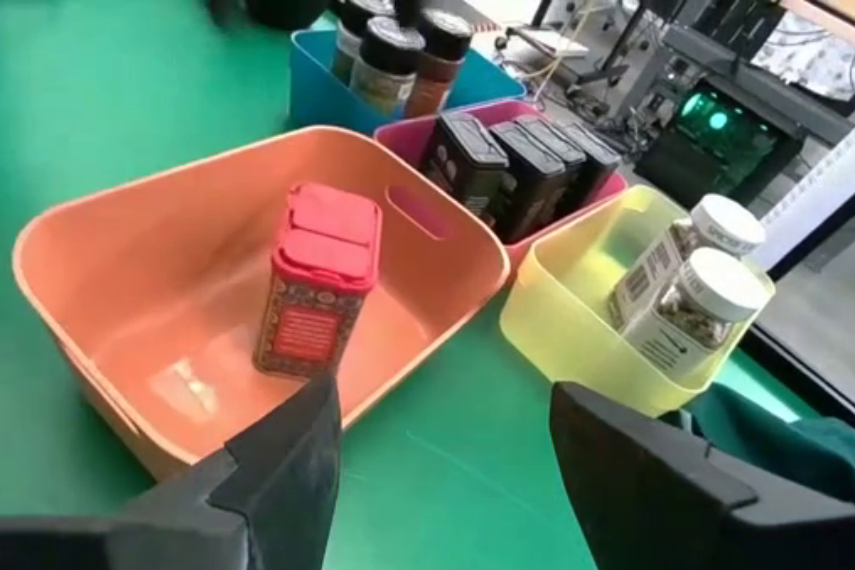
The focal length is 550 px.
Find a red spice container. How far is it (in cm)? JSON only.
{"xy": [316, 277], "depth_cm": 24.4}
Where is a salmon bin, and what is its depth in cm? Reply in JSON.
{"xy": [174, 338], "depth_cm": 29.0}
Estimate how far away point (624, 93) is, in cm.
314.9
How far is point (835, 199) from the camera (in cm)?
116.9
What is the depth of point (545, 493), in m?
0.302
